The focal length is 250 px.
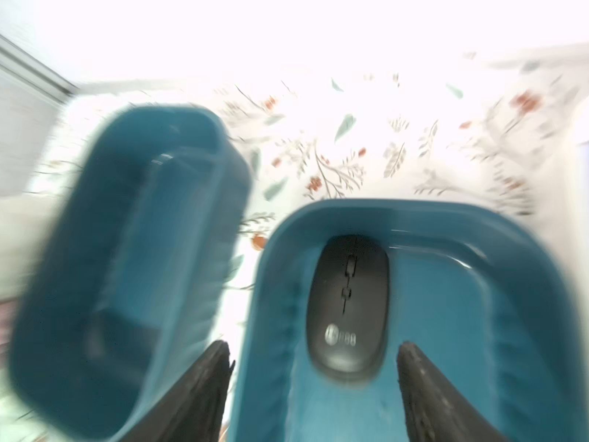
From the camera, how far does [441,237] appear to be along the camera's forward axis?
17.1cm

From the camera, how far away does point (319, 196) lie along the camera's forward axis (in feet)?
0.807

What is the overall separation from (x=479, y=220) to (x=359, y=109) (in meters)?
0.167

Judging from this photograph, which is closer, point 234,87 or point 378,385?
point 378,385

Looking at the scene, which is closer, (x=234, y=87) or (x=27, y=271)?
(x=27, y=271)

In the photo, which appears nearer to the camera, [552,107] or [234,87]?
[552,107]

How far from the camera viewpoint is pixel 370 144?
0.242 meters

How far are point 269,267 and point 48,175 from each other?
43.1cm

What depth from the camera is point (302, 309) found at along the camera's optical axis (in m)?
0.211

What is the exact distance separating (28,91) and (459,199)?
653 mm

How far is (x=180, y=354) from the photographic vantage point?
196mm

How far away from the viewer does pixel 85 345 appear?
0.883 ft

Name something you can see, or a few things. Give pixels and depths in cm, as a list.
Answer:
- black mouse (347, 305): 18.1 cm

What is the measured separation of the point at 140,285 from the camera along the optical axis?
0.293m

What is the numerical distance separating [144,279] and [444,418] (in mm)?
312

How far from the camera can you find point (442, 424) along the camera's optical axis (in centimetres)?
6.3

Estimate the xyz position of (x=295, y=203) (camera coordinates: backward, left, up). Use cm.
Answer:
(-25.2, -0.2, 1.7)

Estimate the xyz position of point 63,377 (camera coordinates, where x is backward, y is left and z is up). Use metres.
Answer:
(-0.237, 0.202, -0.129)
